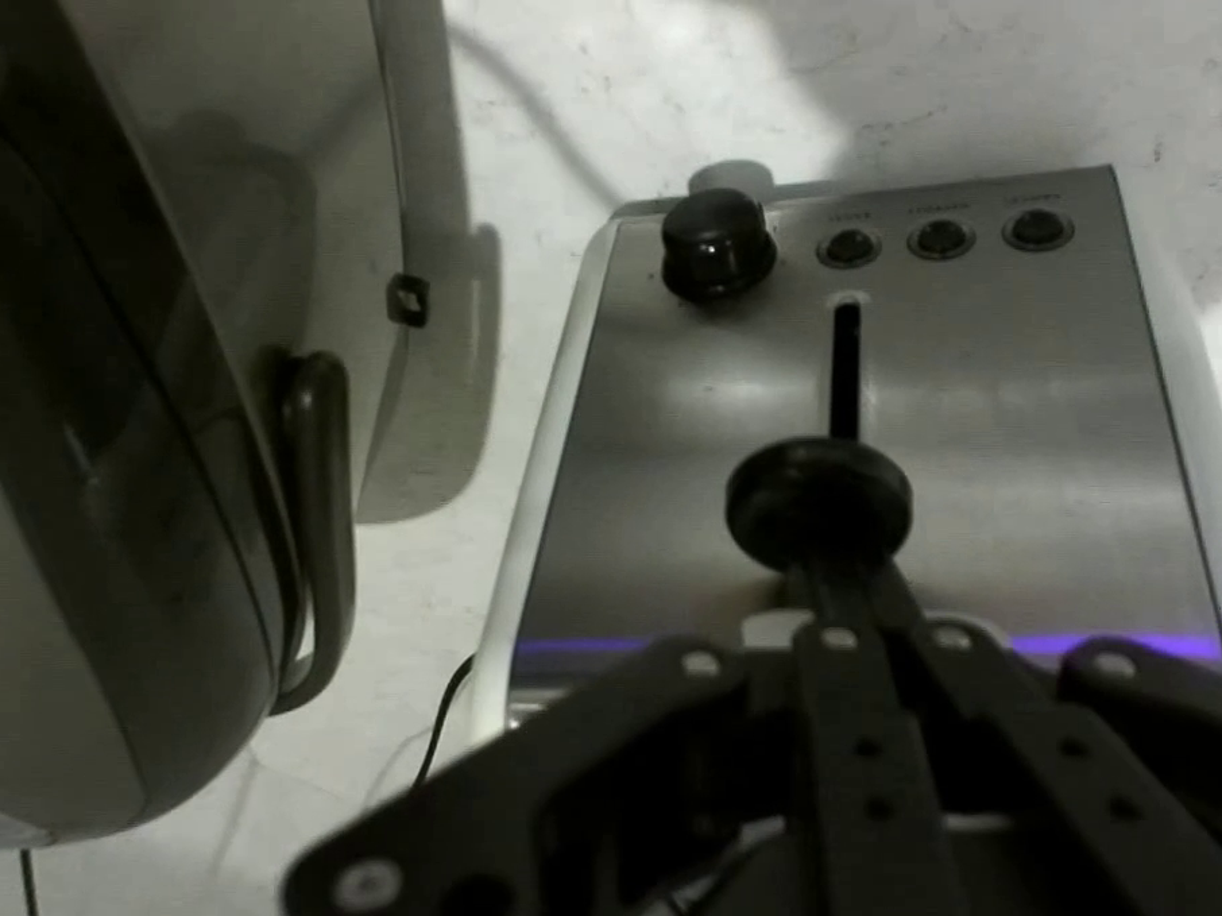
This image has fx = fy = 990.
**Would you mind estimating how wide the black dial near 715,244 is? (Unit: cm)**
Approx. 2.7 cm.

**For a two-finger grasp, how wide is the black round lever knob near 819,498? (Unit: cm)**
Approx. 3.2 cm.

**In terms of depth, which comes first from the camera: the black round lever knob near 819,498 or the black dial near 715,244?**
The black round lever knob.

**Report the point-to-point distance between the black round lever knob near 819,498 and the black dial near 715,244. (Unit: cm)**
Approx. 9.5 cm.

